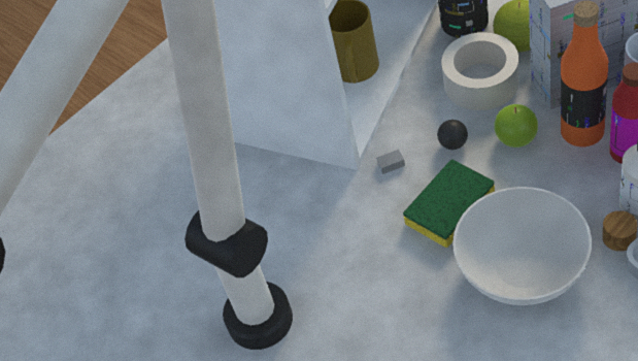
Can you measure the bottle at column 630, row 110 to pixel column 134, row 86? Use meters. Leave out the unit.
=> 0.77
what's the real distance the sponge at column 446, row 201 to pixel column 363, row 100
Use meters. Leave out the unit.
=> 0.24
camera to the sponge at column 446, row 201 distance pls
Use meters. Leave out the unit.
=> 1.43
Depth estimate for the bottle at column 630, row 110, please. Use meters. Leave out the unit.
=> 1.36
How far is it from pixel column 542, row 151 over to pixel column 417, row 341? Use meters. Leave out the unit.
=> 0.34
